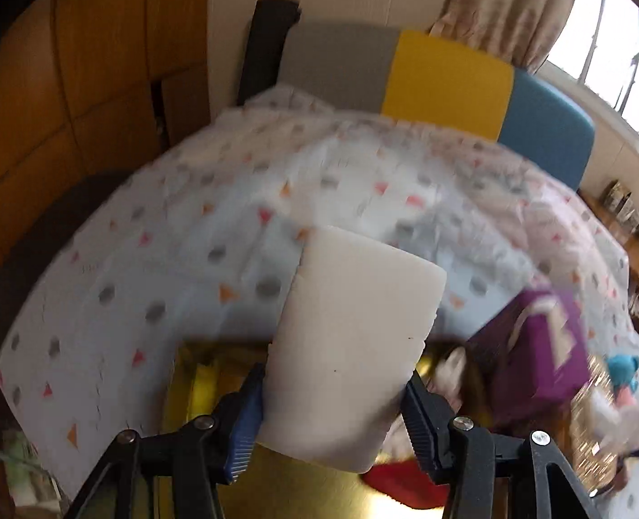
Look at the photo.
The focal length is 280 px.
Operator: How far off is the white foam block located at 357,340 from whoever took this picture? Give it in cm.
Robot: 10.3 centimeters
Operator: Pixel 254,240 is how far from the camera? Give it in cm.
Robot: 38.0 centimeters
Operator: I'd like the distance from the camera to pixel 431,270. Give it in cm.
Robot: 10.4 centimeters
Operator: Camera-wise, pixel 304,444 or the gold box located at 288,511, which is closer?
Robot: pixel 304,444
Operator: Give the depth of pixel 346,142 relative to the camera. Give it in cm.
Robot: 52.4 centimeters
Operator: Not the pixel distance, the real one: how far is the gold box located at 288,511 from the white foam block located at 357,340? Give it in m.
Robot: 0.200 meters
